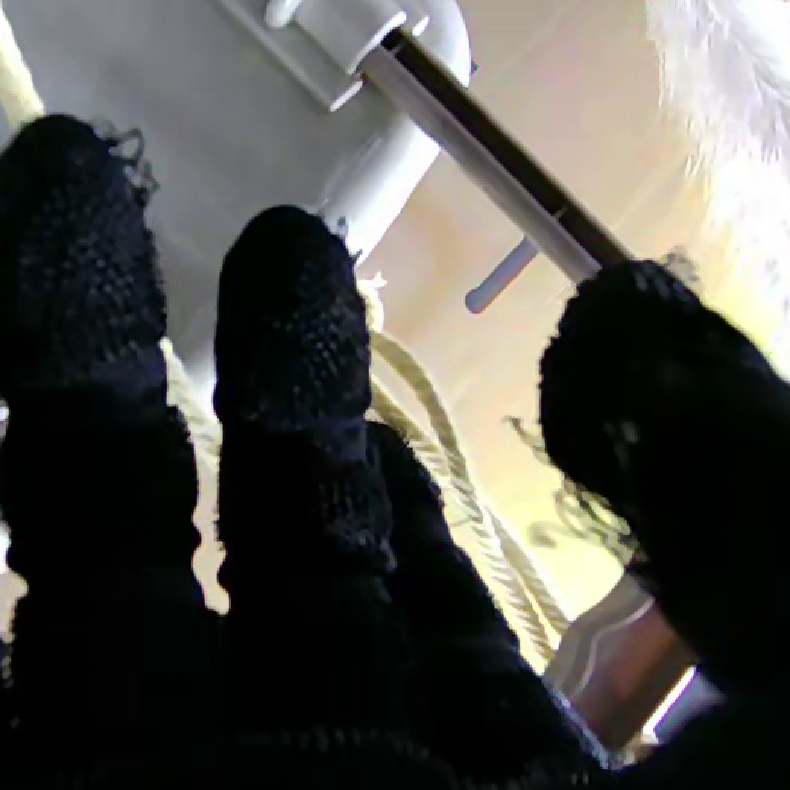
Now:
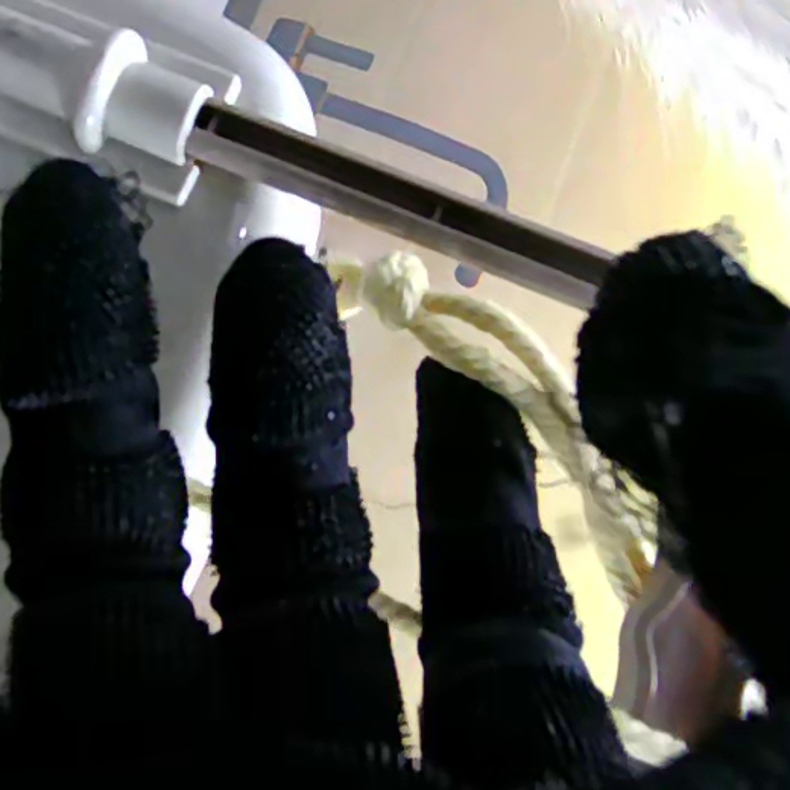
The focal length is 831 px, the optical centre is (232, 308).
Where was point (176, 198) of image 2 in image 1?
[332, 103]
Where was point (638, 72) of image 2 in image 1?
[701, 185]
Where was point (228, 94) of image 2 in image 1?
[416, 28]
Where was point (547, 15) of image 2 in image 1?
[644, 100]
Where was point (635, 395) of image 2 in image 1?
on the gripper
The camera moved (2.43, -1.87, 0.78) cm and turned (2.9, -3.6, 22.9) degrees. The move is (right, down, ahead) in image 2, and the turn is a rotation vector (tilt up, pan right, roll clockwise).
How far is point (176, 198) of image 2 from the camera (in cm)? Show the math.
Match in image 1: (332, 103)
Lens distortion: small
Corrected for the turn = (332, 103) rotated by (-2.9, 3.6, -22.9) degrees = (303, 112)
Parallax in x = 303 - 176 = 127 px
Pixels from centre = 303 - 232 = 71 px
Depth = (focal length · move right - pixels from centre · move ahead) / parallax = (831 · 2.43 - 71 · 0.78) / 127 = (2019.33 - 55.38) / 127 = 1963.95 / 127 = 15.5 cm
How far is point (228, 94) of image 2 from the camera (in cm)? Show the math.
Match in image 1: (416, 28)
Lens distortion: small
Corrected for the turn = (416, 28) rotated by (-2.9, 3.6, -22.9) degrees = (351, 11)
Parallax in x = 351 - 228 = 123 px
Pixels from centre = 351 - 232 = 119 px
Depth = (focal length · move right - pixels from centre · move ahead) / parallax = (831 · 2.43 - 119 · 0.78) / 123 = (2019.33 - 92.82) / 123 = 1926.51 / 123 = 15.7 cm
